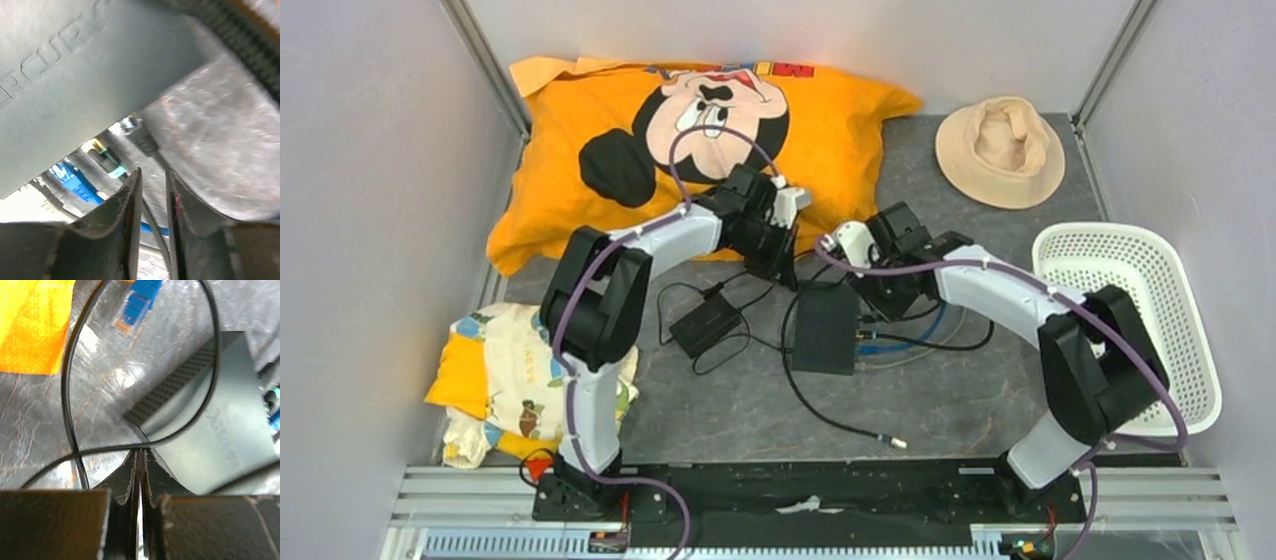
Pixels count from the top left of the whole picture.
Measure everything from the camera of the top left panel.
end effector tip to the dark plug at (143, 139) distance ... 0.028 m
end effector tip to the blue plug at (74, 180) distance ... 0.060 m
